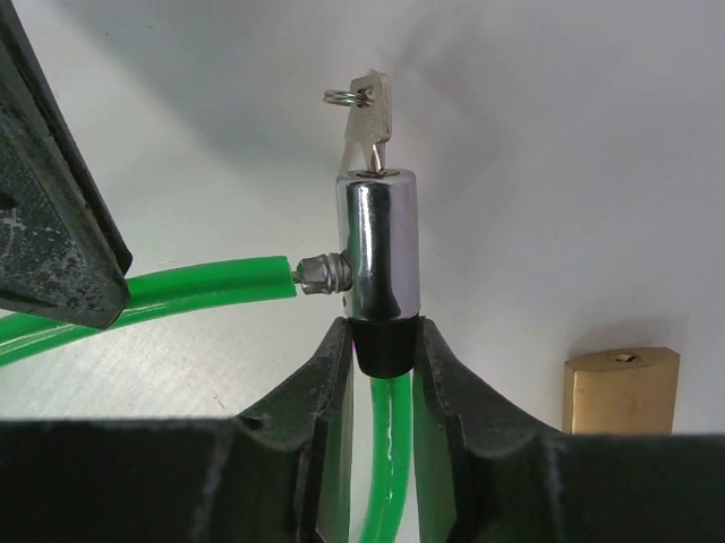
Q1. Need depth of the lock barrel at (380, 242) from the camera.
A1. Roughly 12.6 cm

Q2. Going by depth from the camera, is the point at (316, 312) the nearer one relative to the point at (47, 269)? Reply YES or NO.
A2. NO

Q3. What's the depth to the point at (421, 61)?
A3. Roughly 17.0 cm

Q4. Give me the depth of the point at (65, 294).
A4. Roughly 10.9 cm

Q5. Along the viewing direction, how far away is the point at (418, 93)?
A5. Roughly 17.3 cm

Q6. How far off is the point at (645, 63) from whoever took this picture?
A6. Roughly 17.7 cm

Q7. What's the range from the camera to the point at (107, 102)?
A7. Roughly 16.5 cm

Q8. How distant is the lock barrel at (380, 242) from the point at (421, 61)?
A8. Roughly 8.1 cm

